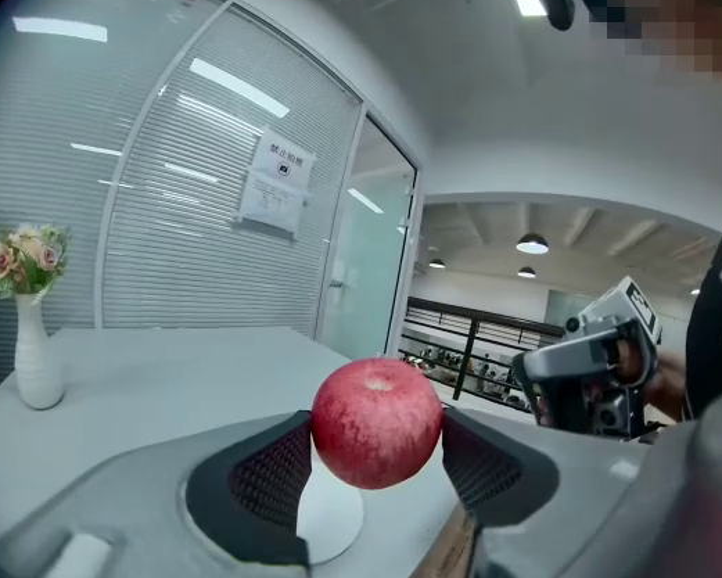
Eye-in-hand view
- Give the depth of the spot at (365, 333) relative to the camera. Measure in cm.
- 192 cm, roughly.
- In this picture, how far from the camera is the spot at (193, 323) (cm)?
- 80 cm from the camera.
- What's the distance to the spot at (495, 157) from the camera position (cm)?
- Close to 166 cm.
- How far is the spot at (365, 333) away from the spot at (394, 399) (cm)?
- That's roughly 188 cm.
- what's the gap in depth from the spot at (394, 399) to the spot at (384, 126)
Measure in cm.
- The spot at (384, 126) is 146 cm farther back.
